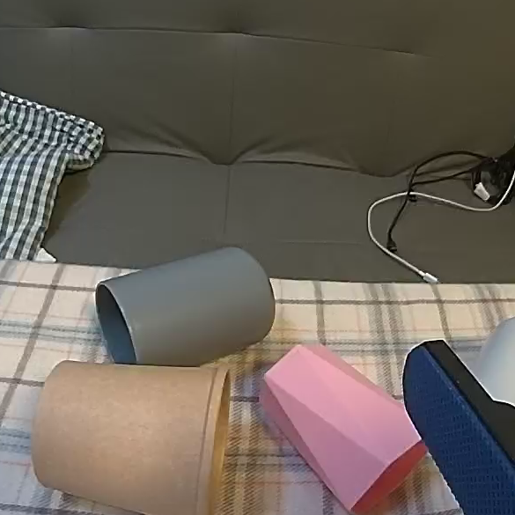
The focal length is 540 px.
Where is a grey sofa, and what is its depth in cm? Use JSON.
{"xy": [227, 80], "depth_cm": 93.1}
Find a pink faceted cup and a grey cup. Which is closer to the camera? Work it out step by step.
Pink faceted cup: at (337, 428), depth: about 25.6 cm
Grey cup: at (187, 306), depth: about 31.9 cm
Comparison: 25.6 < 31.9
Closer: pink faceted cup
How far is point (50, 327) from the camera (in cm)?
37.5
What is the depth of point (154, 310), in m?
0.311
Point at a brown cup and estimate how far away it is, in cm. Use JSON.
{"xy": [132, 441], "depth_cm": 23.0}
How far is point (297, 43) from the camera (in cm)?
89.6
